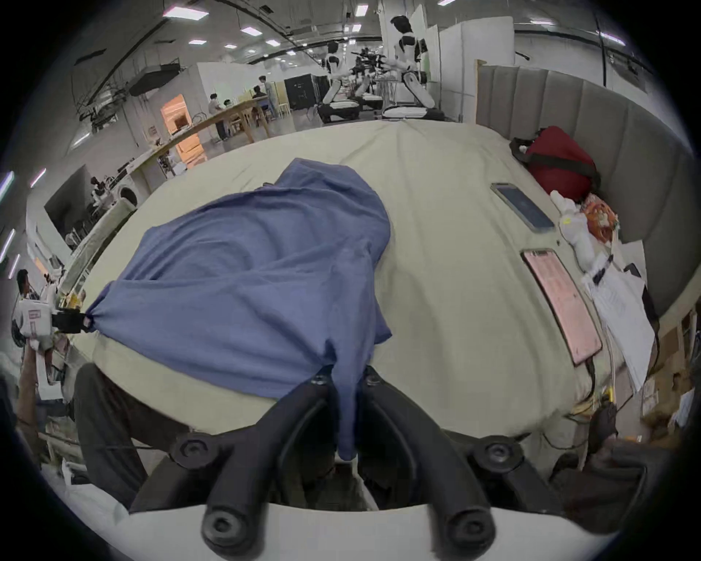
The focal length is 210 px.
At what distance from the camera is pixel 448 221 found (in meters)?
0.267

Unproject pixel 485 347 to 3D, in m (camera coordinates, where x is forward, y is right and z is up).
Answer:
(0.158, 0.124, -0.061)

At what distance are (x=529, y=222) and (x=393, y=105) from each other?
2.620 meters

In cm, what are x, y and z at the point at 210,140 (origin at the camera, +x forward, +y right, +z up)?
(457.3, -444.4, 444.7)

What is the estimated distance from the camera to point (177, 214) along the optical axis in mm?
456

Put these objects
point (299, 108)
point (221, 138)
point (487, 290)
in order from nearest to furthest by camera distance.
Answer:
point (487, 290) → point (221, 138) → point (299, 108)

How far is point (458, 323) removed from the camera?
0.580 feet

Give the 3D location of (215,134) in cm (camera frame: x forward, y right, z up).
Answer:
(445.2, -420.4, 454.7)

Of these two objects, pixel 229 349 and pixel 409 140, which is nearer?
pixel 229 349

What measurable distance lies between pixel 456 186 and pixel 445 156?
170 mm

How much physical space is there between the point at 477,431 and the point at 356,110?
4021 mm

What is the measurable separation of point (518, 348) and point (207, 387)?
31.2cm

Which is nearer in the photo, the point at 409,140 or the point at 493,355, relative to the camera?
the point at 493,355

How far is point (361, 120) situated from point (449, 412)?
12.818 ft

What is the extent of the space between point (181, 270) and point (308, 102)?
7.432 m

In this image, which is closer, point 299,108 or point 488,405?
point 488,405

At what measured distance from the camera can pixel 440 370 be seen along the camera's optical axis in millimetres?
154

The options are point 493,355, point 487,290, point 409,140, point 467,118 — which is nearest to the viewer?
point 493,355

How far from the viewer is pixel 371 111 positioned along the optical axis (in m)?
3.256

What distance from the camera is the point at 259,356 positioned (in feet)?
0.531

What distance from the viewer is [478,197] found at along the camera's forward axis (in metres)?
0.299

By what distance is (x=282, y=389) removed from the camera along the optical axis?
0.152 m

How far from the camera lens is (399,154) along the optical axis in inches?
17.49
